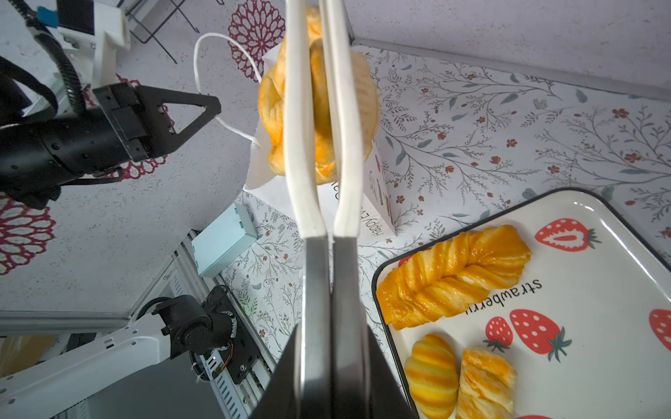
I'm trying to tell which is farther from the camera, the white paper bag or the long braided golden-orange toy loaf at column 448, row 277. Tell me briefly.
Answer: Farther: the long braided golden-orange toy loaf
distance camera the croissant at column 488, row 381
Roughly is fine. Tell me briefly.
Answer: About 28 centimetres.
